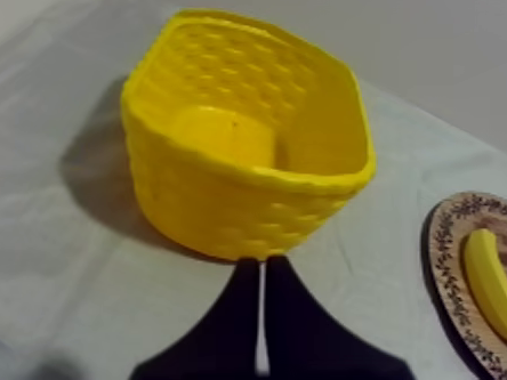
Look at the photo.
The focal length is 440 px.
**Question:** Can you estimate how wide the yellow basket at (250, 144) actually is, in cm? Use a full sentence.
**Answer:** The real width of the yellow basket at (250, 144) is roughly 17.6 cm.

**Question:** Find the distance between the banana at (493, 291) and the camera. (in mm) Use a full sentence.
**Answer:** The distance between the lens and the banana at (493, 291) is 374 mm.

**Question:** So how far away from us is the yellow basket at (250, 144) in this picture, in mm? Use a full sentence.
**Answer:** The yellow basket at (250, 144) is at a depth of 469 mm.

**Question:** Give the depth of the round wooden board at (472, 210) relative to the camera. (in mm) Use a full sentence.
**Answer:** The distance between the lens and the round wooden board at (472, 210) is 494 mm.

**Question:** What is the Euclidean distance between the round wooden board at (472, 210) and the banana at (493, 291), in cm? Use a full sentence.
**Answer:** The 3D distance between the round wooden board at (472, 210) and the banana at (493, 291) comes to 14.3 cm.

